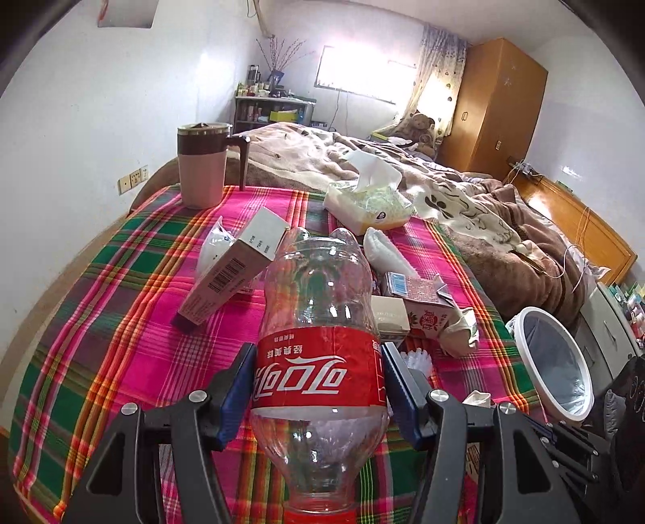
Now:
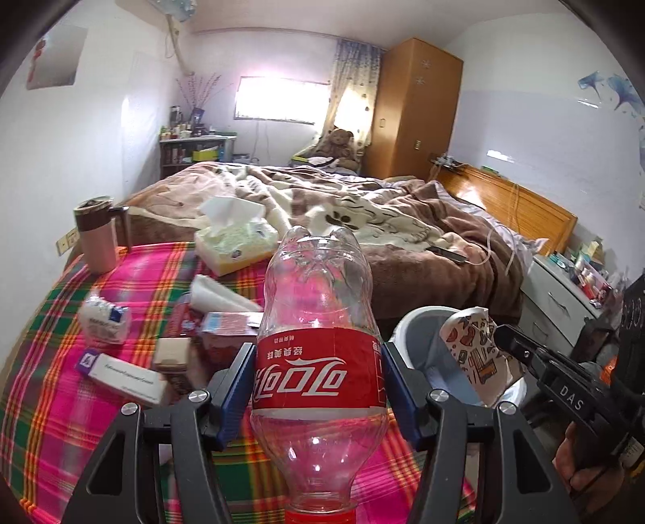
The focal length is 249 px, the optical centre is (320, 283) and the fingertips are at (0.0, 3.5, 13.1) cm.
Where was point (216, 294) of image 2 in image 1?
[393, 253]
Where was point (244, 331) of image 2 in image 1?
[433, 299]
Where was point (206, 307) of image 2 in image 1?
[386, 266]
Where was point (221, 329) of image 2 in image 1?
[410, 293]
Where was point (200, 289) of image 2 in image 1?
[379, 244]
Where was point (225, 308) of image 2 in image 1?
[402, 270]
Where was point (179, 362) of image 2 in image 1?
[400, 328]
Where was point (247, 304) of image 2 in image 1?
[414, 271]
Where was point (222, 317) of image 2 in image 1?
[405, 280]
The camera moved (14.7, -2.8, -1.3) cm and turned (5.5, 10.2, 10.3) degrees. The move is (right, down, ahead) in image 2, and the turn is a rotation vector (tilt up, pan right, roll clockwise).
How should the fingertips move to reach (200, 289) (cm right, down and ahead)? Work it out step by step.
In image 1: (379, 244)
Lens distortion: too large to triangulate
Depth by eye: about 26.3 cm
Right of the camera: about -13.8 cm
Down from the camera: about 0.7 cm
From the fingertips = (right, down, depth) - fingertips = (-13.8, 0.7, 26.3) - (0.0, 3.5, 13.1) = (-13.8, -2.8, 13.2) cm
If I closed now, would that point be between the fingertips? no
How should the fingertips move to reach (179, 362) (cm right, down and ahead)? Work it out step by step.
In image 1: (400, 328)
Lens distortion: too large to triangulate
Depth by eye: about 17.4 cm
Right of the camera: about -11.6 cm
Down from the camera: about 6.5 cm
From the fingertips = (right, down, depth) - fingertips = (-11.6, 6.5, 17.4) - (0.0, 3.5, 13.1) = (-11.6, 3.0, 4.3) cm
If I closed now, would that point be between the fingertips? no
